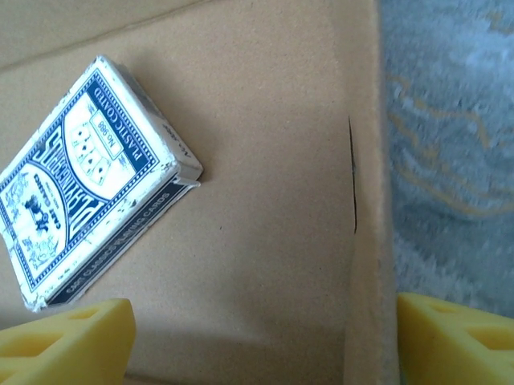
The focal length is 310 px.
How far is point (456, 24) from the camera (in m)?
0.10
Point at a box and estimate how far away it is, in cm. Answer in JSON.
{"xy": [104, 166], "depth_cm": 12.1}
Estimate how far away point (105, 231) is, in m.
0.12
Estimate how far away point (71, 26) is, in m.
0.18
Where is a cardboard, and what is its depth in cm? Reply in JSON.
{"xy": [270, 293], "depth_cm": 11.4}
